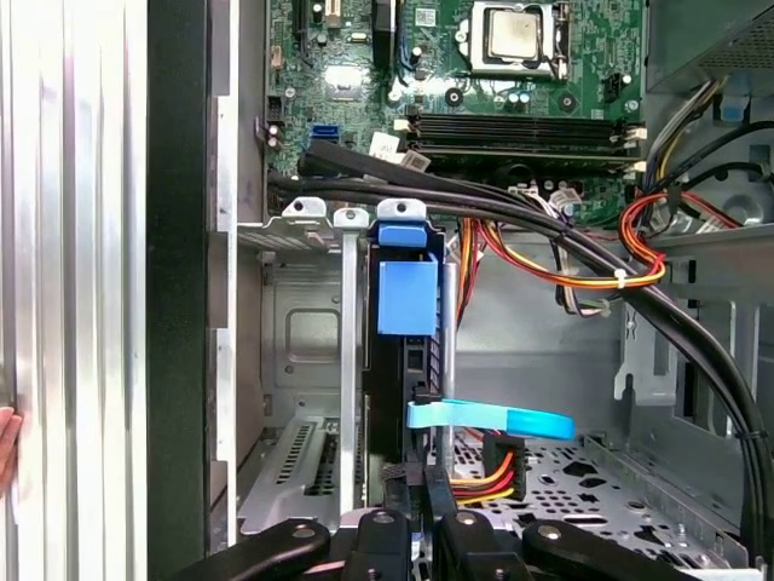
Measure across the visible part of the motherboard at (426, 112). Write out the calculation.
True size ≈ 24.3 cm
Edges: (266, 112), (640, 112)
Size in the image = 640 - 266 = 374 px
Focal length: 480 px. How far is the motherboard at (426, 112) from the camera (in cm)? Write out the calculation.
Distance from the camera = focal length · true size / size in the image = 480 · 24.3 / 374 = 31.2 cm
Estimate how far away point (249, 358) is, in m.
0.283
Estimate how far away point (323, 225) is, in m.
0.183
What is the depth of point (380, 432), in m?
0.176
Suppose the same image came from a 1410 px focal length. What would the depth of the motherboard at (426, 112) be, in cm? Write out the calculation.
Distance from the camera = focal length · true size / size in the image = 1410 · 24.3 / 374 = 91.6 cm
